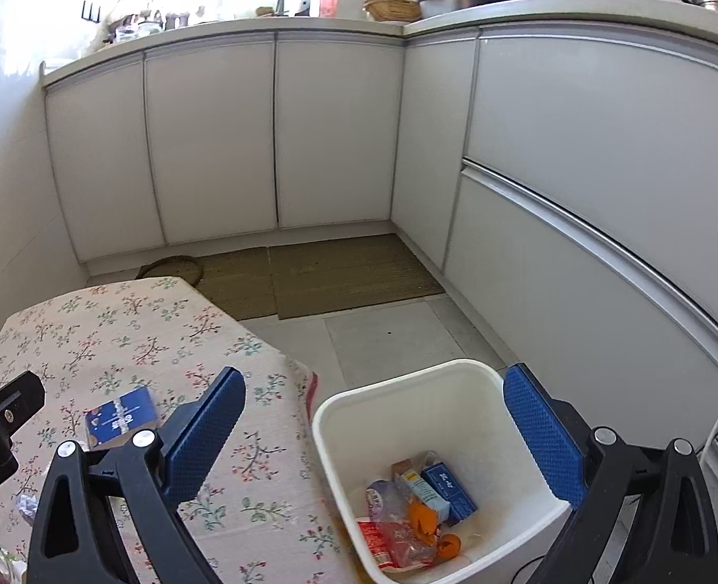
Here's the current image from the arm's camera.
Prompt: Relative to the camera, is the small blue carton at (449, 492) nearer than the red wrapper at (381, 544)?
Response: Nope

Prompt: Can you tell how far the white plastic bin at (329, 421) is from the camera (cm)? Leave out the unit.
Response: 32.0

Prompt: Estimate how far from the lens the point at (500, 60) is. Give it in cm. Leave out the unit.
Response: 46.5

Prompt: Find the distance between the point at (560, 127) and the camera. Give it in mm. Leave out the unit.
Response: 395

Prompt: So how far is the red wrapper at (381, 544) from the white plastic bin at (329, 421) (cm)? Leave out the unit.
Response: 21.7

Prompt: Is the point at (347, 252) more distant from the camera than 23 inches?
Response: Yep

